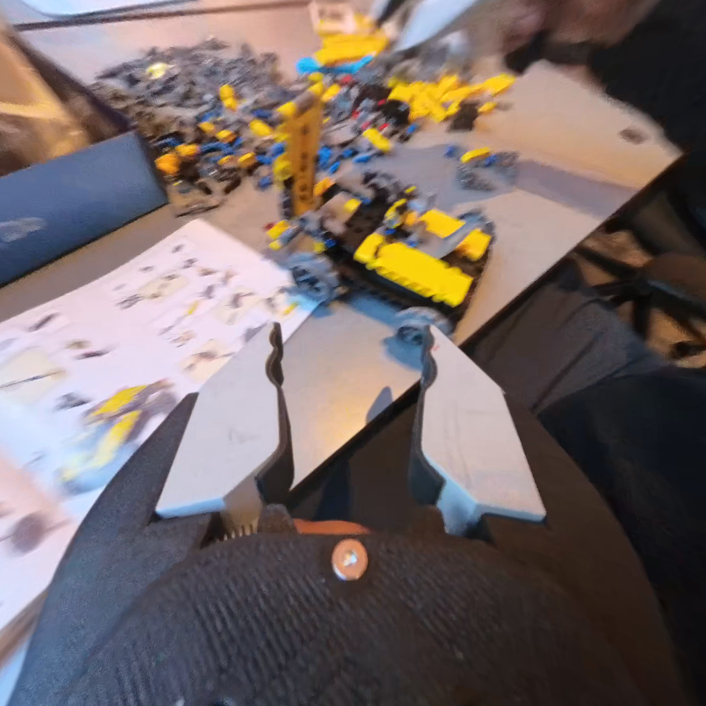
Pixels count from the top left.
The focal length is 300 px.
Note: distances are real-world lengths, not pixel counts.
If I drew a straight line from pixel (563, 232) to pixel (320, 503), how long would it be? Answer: 0.332m.
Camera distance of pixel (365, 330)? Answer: 0.212m.
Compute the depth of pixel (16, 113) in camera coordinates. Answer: 0.158m.
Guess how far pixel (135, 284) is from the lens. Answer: 0.203m.
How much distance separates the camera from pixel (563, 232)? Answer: 0.294m.
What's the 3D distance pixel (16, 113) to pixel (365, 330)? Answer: 0.226m.
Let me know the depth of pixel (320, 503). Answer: 0.166m.
